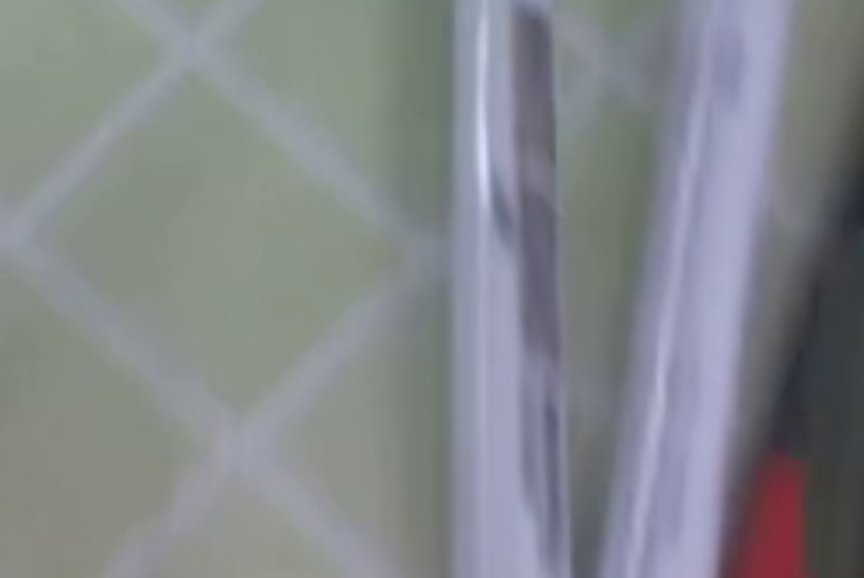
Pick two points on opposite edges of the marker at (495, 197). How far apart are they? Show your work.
Physical size ≈ 1.5 cm
Edges: (451, 198), (556, 197)
Size in the image = √((556 − 451)² + (198 − 197)²) = 105 px
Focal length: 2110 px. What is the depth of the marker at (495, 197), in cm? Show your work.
Distance = focal length × physical size ÷ size in the image = 2110 × 1.5 ÷ 105 = 30.1 cm
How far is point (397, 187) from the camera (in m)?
0.306
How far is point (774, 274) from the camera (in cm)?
29.3
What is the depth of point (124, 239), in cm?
30.9
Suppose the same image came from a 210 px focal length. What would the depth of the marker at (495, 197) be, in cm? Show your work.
Distance = focal length × physical size ÷ size in the image = 210 × 1.5 ÷ 105 = 3.0 cm
